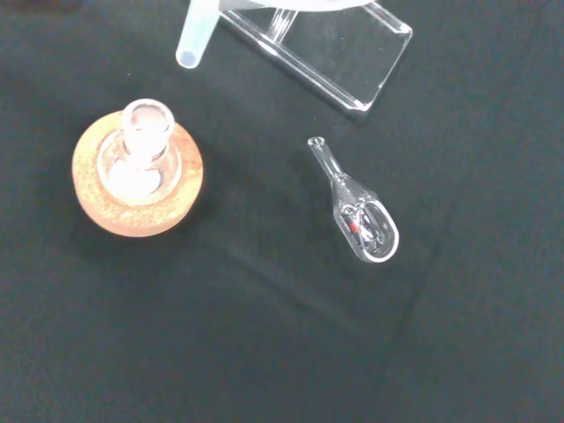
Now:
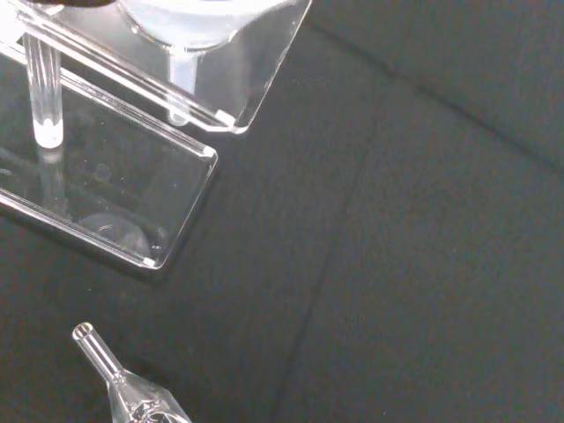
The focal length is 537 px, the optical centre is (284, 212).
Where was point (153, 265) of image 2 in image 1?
[361, 106]
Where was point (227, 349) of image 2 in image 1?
[410, 181]
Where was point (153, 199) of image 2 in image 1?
[362, 59]
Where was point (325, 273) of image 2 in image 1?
[487, 141]
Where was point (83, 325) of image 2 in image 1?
[316, 138]
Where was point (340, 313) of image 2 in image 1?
[497, 174]
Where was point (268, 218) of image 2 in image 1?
[445, 90]
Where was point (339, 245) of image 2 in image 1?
[500, 121]
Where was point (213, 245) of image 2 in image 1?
[403, 102]
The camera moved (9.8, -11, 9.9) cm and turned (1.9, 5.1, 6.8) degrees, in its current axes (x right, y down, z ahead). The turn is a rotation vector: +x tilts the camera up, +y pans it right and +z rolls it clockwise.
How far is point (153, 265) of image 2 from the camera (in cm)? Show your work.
Match in image 1: (361, 106)
Lens distortion: small
Corrected for the turn = (361, 106) rotated by (-1.9, -5.1, -6.8) degrees = (301, 120)
Parallax in x = 301 - 153 = 148 px
Pixels from centre = 301 - 284 = 17 px
Depth = (focal length * move right - pixels from centre * move ahead) / parallax = (537 * 9.8 - 17 * 9.9) / 148 = (5262.6 - 168.3) / 148 = 5094.3 / 148 = 34.4 cm
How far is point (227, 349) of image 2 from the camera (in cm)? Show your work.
Match in image 1: (410, 181)
Lens distortion: small
Corrected for the turn = (410, 181) rotated by (-1.9, -5.1, -6.8) degrees = (357, 188)
Parallax in y = 188 - 349 = -161 px
Pixels from centre = 188 - 212 = -24 px
Depth = (focal length * move down - pixels from centre * move ahead) / parallax = (537 * (-11) - (-24) * 9.9) / (-161) = (-5907 - (-237.6)) / (-161) = -5669.4 / (-161) = 35.2 cm
